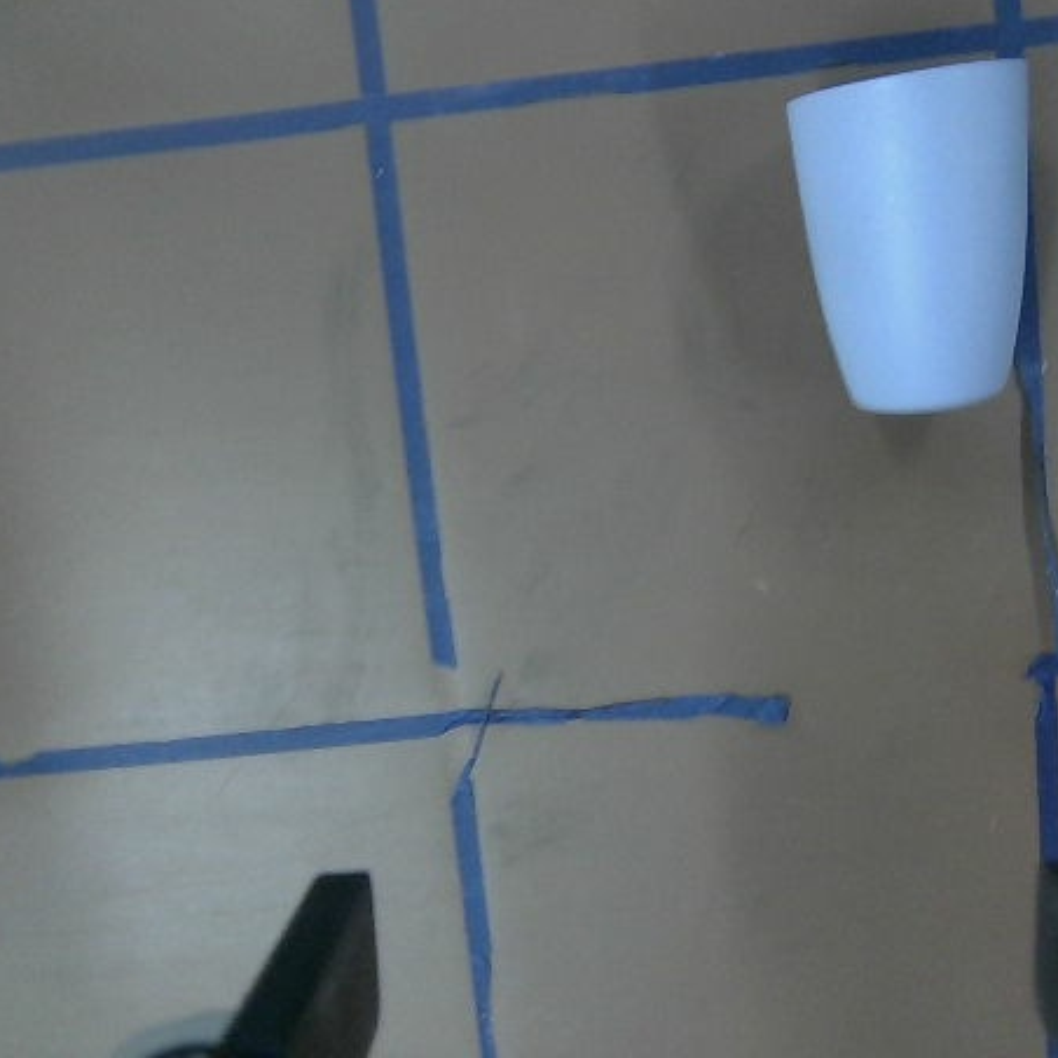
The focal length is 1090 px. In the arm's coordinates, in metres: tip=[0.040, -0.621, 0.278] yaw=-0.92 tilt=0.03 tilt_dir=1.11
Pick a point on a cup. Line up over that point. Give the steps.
Cup: at (911, 162)
Where the gripper would land: (664, 592)
Gap right in the picture ≈ 0.079 m
Gap up in the picture ≈ 0.147 m
Picture right, in the arm's axes = (cos(yaw), sin(yaw)) = (cos(-0.92), sin(-0.92)) = (0.606, -0.796)
Picture up, in the arm's axes = (-sin(yaw), cos(yaw)) = (0.796, 0.606)
Move = gap right × picture right + gap up × picture up = 0.079 × (0.606, -0.796) + 0.147 × (0.796, 0.606) = (0.165, 0.026) m
New position = tip + move = (0.040, -0.621) + (0.165, 0.026) = (0.205, -0.595) m
Length of the move = √(0.165² + 0.026²) = 0.167 m
Already lined up (within 0.02 m)? 0.167 ≥ 0.02, so no
